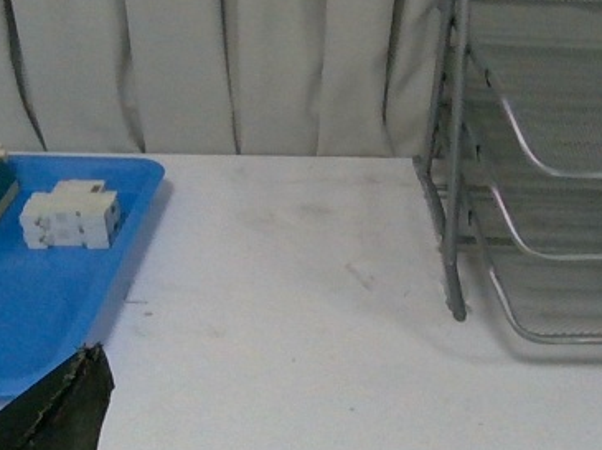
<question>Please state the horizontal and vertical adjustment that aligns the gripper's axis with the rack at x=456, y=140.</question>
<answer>Right 4.1 inches and down 5.1 inches</answer>
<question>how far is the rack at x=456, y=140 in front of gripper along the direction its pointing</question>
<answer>15.0 inches</answer>
